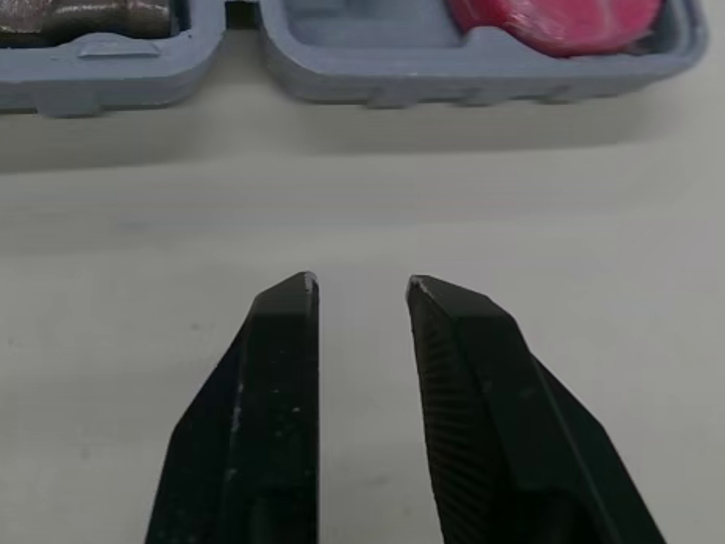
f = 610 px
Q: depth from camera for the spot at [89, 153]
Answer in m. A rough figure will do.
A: 0.13
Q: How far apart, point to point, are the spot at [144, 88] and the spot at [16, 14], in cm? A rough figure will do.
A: 3
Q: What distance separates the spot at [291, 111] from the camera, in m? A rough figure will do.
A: 0.15
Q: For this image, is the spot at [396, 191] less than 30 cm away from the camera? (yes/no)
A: Yes
